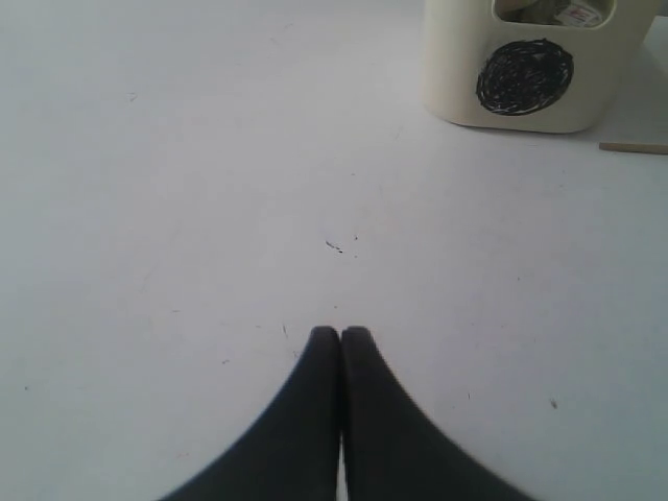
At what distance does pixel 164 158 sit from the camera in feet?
1.322

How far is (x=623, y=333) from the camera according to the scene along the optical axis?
285 millimetres

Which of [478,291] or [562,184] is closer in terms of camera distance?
[478,291]

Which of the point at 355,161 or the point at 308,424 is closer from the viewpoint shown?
the point at 308,424

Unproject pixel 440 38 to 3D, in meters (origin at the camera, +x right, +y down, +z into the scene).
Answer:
(0.083, -0.144, 0.395)

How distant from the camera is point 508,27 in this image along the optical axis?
364 mm

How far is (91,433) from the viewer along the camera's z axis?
24.0 cm

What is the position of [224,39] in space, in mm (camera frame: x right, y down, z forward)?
(-117, -205, 563)

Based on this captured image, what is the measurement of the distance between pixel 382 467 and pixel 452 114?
39.7cm

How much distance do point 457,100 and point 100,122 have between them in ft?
0.982

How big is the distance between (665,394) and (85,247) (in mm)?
337

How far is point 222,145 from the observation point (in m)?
0.417

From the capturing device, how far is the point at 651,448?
0.775 ft

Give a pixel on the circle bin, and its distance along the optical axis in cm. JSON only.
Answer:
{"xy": [527, 72], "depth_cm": 38.6}

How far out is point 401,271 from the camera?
316 mm

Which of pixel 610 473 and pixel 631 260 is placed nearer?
pixel 610 473

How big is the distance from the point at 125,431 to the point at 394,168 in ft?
0.834

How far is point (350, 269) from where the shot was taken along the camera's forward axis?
316 millimetres
